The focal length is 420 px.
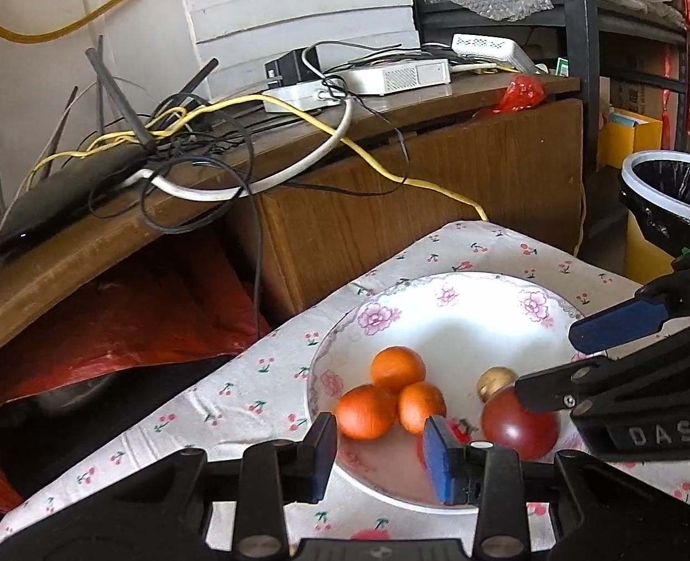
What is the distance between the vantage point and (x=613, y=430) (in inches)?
3.48

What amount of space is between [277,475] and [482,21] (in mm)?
719

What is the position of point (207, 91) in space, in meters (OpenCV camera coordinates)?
(-0.208, -0.285, 0.551)

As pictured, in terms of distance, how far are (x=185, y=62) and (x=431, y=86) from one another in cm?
37.0

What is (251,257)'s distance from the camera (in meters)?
0.453

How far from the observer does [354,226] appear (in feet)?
1.193

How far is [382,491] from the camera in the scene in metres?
0.176

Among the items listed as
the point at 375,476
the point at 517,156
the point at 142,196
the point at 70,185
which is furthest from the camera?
the point at 517,156

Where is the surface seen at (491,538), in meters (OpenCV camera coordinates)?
(0.024, 0.043, 0.056)

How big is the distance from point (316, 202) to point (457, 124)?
6.94 inches

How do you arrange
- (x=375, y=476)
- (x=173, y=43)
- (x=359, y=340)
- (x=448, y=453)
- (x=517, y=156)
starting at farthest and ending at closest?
(x=173, y=43) > (x=517, y=156) > (x=359, y=340) > (x=375, y=476) > (x=448, y=453)

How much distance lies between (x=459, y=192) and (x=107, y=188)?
33.5 cm

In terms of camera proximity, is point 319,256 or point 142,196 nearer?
point 142,196

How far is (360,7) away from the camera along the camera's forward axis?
1.975 feet

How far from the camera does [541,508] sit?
0.175 metres

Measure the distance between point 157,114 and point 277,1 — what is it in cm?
28.5

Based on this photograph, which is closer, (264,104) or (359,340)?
(359,340)

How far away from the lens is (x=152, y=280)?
1.294ft

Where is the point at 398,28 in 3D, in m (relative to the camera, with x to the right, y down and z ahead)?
(0.086, -0.463, 0.651)

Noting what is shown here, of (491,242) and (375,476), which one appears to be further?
(491,242)

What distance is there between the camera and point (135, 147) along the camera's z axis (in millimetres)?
369

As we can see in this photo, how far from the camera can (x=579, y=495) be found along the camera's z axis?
2.56 inches

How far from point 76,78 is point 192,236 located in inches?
13.07
